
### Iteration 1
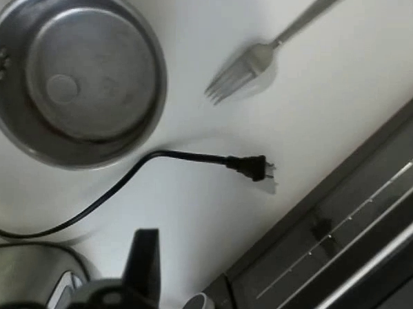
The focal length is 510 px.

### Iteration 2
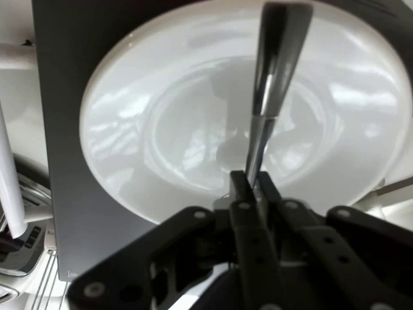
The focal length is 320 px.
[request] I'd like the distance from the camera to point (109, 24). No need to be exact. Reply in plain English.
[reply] Looking through the camera, point (109, 24) is about 14 cm away.
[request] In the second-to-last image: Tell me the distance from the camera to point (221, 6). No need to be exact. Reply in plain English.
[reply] Point (221, 6) is at a depth of 50 cm.
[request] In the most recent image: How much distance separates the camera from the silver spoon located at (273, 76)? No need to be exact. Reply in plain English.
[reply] The range from the camera to the silver spoon located at (273, 76) is 12 cm.
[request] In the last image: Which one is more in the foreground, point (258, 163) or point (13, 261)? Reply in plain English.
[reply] Between point (258, 163) and point (13, 261), the one more in the foreground is point (258, 163).
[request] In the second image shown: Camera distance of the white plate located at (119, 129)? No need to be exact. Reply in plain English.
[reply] By my estimate, the white plate located at (119, 129) is 16 cm from the camera.
